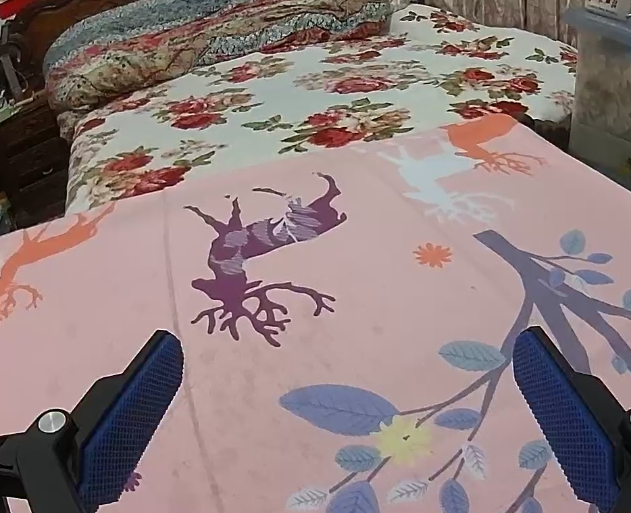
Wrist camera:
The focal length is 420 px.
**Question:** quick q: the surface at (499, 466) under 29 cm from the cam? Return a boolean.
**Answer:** true

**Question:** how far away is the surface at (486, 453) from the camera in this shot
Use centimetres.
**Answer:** It's 21.3 cm away.

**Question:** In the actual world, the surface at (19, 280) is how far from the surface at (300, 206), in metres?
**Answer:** Roughly 0.341 m in a straight line.

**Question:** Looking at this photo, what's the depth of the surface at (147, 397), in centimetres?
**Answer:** Roughly 9.3 cm.

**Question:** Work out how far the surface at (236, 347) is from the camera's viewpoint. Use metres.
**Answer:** Roughly 0.297 m.

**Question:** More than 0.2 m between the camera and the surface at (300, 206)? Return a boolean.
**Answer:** true

